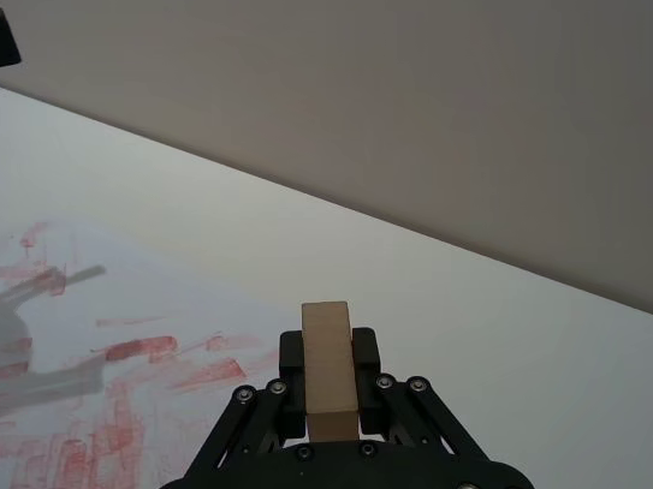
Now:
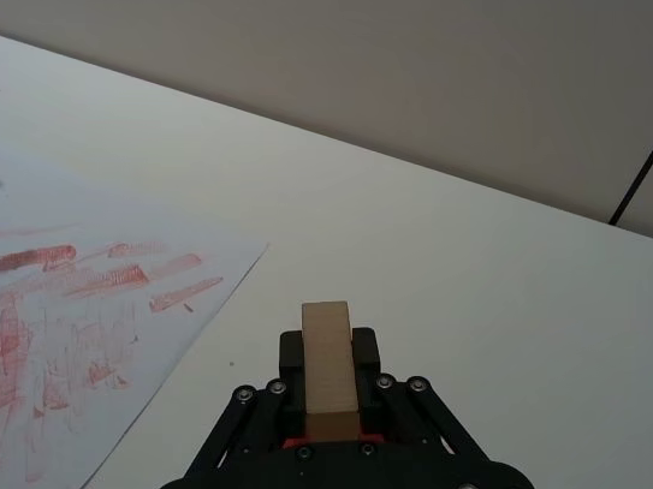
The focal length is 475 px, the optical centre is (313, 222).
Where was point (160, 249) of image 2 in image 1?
[253, 343]
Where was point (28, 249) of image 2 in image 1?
[134, 339]
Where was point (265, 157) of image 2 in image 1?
[343, 249]
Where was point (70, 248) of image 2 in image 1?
[171, 339]
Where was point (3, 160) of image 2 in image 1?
[105, 246]
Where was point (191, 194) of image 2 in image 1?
[277, 285]
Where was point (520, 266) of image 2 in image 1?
[602, 373]
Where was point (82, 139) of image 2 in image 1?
[173, 226]
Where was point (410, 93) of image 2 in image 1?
[485, 193]
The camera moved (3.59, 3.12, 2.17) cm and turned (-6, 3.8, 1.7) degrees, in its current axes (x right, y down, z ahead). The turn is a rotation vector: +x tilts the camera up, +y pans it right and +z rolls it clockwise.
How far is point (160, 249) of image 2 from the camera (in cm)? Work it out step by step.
Match in image 1: (253, 343)
Lens distortion: small
Corrected for the turn = (253, 343) rotated by (6, -3.8, -1.7) degrees = (225, 294)
Shift in x = 225 - 160 = 65 px
Pixels from centre = 225 - 313 = -88 px
Depth = (focal length · move right - pixels from centre · move ahead) / shift = (475 · 3.59 - (-88) · 2.17) / 65 = (1705.25 - (-190.96)) / 65 = 1896.21 / 65 = 29.2 cm
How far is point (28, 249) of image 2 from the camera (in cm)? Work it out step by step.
Match in image 1: (134, 339)
Lens distortion: small
Corrected for the turn = (134, 339) rotated by (6, -3.8, -1.7) degrees = (104, 296)
Shift in x = 104 - 28 = 76 px
Pixels from centre = 104 - 313 = -209 px
Depth = (focal length · move right - pixels from centre · move ahead) / shift = (475 · 3.59 - (-209) · 2.17) / 76 = (1705.25 - (-453.53)) / 76 = 2158.78 / 76 = 28.4 cm
